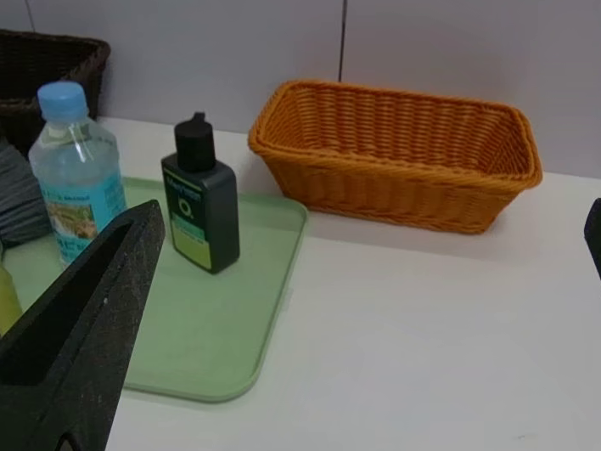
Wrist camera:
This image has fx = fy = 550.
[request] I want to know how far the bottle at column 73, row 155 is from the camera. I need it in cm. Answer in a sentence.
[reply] The camera sees the bottle at column 73, row 155 at a depth of 42.0 centimetres.
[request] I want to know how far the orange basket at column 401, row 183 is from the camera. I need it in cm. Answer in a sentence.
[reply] The camera sees the orange basket at column 401, row 183 at a depth of 54.5 centimetres.
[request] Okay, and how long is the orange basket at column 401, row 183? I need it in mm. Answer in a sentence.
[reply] Lengthwise, the orange basket at column 401, row 183 comes in at around 286 millimetres.
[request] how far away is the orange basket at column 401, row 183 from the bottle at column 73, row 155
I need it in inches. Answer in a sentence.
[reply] The straight-line distance between the bottle at column 73, row 155 and the orange basket at column 401, row 183 is 11.6 inches.
